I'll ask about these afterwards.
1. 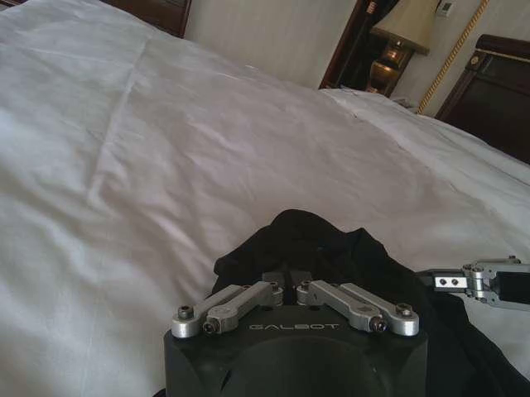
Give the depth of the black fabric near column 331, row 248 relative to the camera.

about 11.9 inches

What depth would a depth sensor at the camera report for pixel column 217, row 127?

about 21.4 inches

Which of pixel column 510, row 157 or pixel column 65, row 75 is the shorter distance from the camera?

pixel column 65, row 75

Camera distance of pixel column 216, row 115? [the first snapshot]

about 23.3 inches

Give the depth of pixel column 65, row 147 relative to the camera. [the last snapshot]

about 12.5 inches

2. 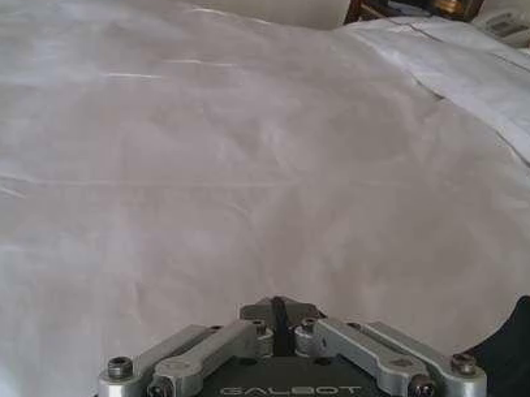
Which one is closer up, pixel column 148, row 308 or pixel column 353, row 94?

pixel column 148, row 308

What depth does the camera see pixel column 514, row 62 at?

about 42.8 inches

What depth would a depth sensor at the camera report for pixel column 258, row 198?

about 19.5 inches

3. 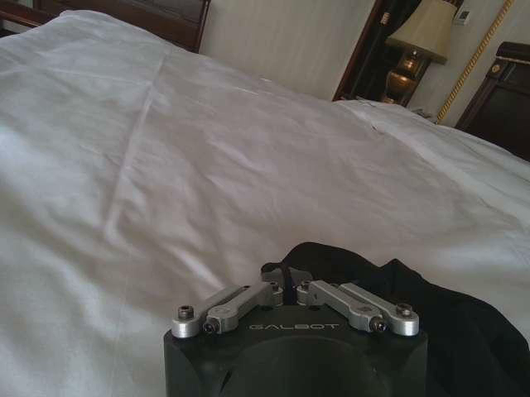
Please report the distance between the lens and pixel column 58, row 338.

about 6.6 inches

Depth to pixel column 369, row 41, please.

about 127.9 inches

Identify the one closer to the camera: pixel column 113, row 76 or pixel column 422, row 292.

pixel column 422, row 292

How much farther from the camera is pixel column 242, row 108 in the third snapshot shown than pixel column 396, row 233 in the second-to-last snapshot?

9.0 inches

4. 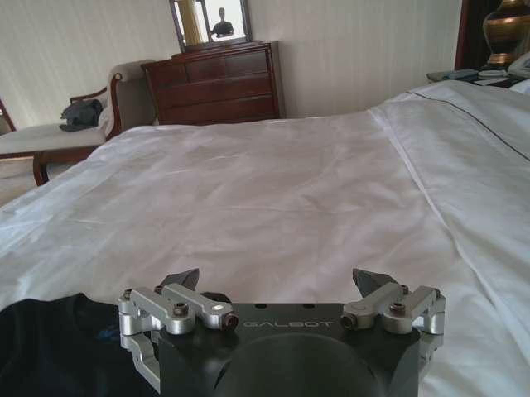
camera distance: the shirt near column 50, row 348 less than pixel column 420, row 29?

yes

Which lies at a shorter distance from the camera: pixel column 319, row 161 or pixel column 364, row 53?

pixel column 319, row 161

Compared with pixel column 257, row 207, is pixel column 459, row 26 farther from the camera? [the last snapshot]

yes

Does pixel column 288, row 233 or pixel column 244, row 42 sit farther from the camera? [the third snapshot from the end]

pixel column 244, row 42

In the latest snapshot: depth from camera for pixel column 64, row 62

about 134.4 inches

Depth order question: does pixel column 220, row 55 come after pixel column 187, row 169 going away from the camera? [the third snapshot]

yes

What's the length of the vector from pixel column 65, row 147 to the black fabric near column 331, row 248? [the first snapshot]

about 10.8 inches

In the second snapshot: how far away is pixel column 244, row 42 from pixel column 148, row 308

about 30.3 inches

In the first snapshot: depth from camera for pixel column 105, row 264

about 8.6 inches

